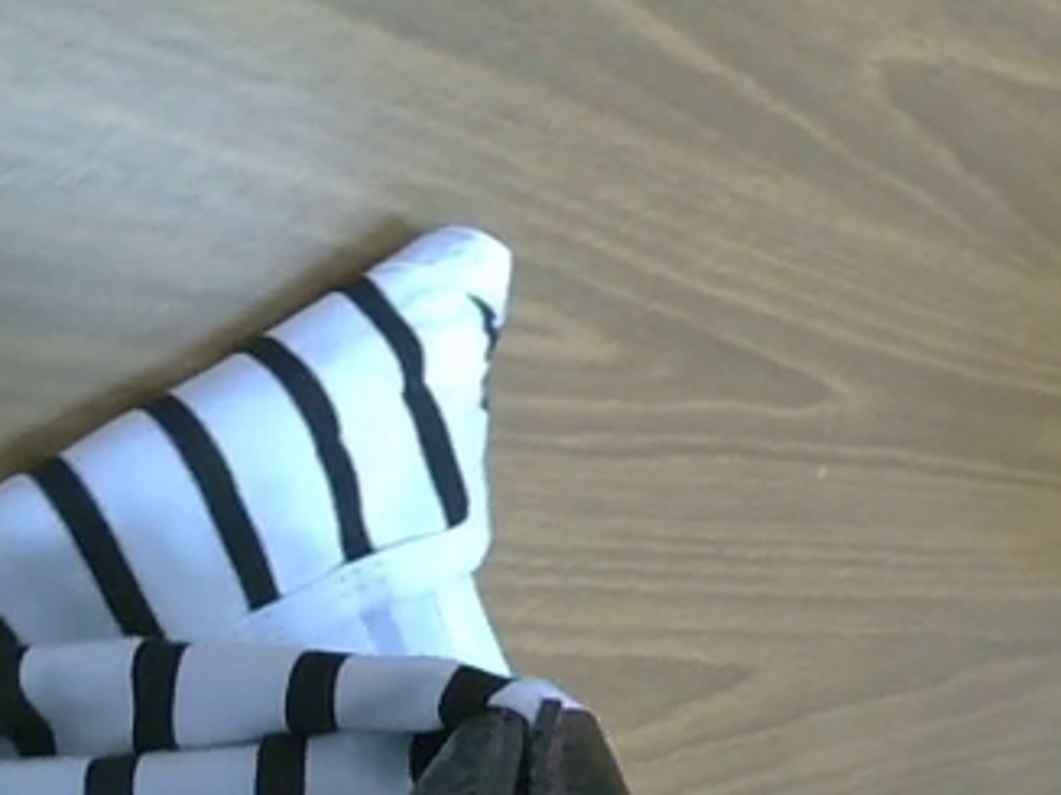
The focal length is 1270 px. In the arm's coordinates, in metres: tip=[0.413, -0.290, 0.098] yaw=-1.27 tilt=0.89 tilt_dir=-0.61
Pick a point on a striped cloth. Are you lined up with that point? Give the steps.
Striped cloth: at (95, 712)
Where the gripper would land if lowered straight down: (356, 640)
Gap right in the picture ≈ -0.028 m
Gap up in the picture ≈ -0.009 m
Picture right, in the arm's axes = (cos(yaw), sin(yaw)) = (cos(-1.27), sin(-1.27)) = (0.296, -0.955)
Picture up, in the arm's axes = (-sin(yaw), cos(yaw)) = (0.955, 0.296)
Move = gap right × picture right + gap up × picture up = -0.028 × (0.296, -0.955) + (-0.009) × (0.955, 0.296) = (-0.017, 0.024) m
Goal = tip + move = (0.413, -0.290) + (-0.017, 0.024) = (0.396, -0.266) m
Distance to move = √((-0.017)² + 0.024²) = 0.029 m
Lined up (within 0.02 m)? 0.029 ≥ 0.02, so no
